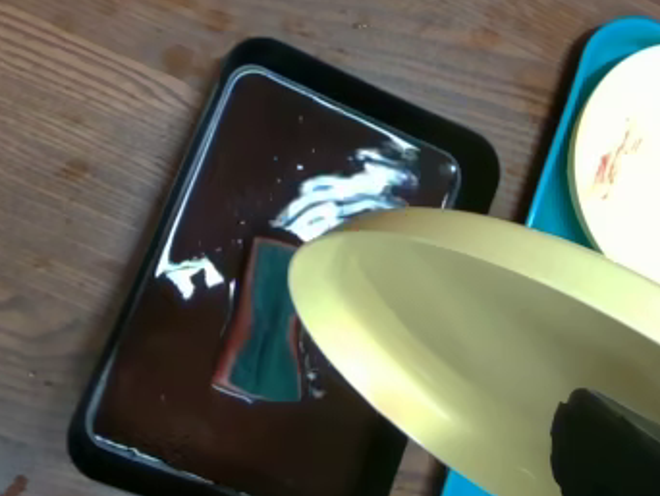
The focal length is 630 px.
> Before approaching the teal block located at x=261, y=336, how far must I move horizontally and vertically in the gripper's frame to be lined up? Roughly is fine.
right: 1cm; down: 18cm
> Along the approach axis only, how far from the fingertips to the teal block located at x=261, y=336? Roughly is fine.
25cm
